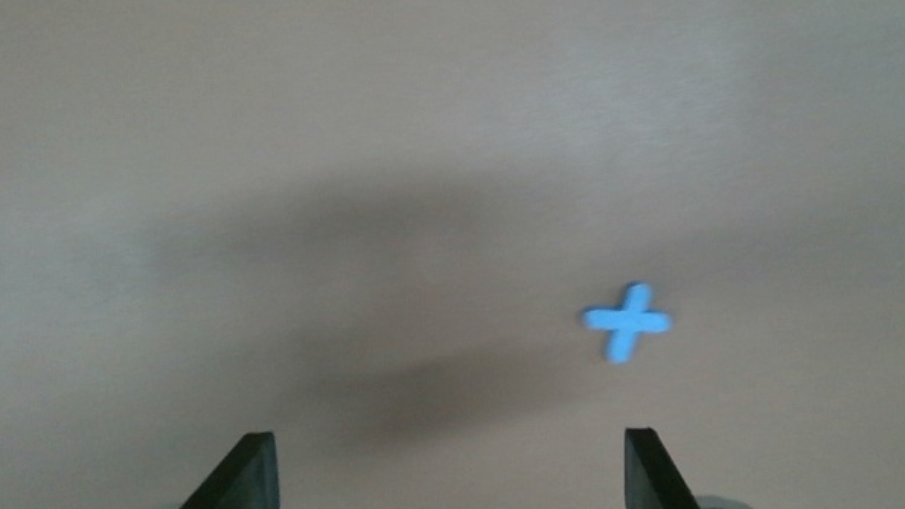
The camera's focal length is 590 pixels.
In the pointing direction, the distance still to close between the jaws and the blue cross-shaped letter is 11 cm.
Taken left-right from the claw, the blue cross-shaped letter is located 8 cm right.
